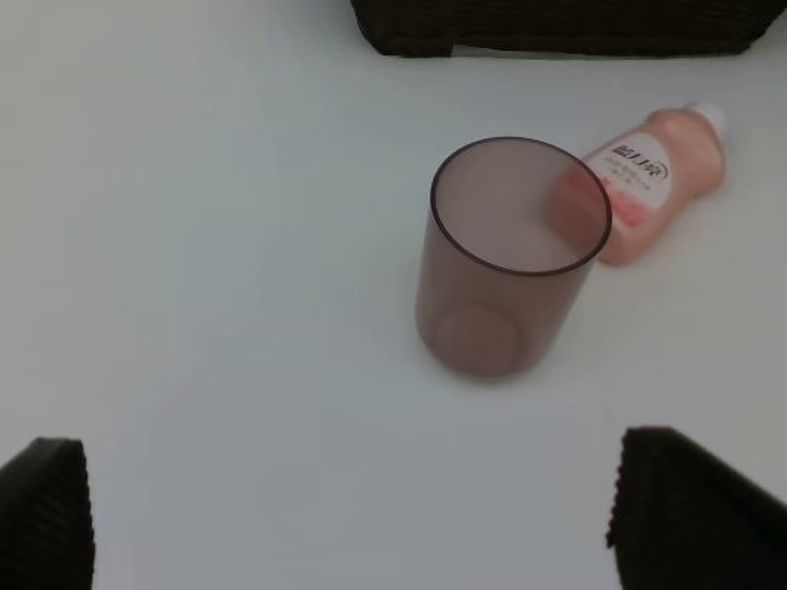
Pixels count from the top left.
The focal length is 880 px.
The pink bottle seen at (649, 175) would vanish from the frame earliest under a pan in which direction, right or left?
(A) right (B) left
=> (B) left
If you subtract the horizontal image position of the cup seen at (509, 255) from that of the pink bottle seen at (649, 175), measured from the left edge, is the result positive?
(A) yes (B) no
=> (A) yes
